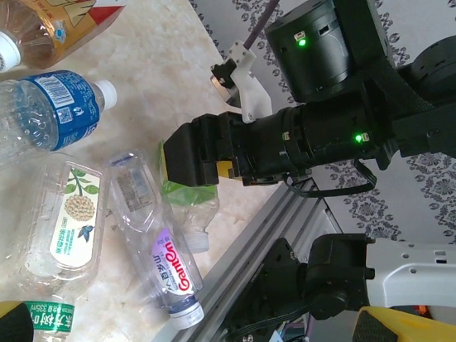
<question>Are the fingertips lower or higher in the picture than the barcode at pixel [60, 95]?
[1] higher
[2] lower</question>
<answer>2</answer>
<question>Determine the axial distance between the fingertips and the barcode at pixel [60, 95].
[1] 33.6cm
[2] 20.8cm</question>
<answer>2</answer>
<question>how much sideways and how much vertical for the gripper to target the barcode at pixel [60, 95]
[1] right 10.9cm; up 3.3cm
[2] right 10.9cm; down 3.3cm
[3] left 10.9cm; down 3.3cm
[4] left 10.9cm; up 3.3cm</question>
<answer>4</answer>
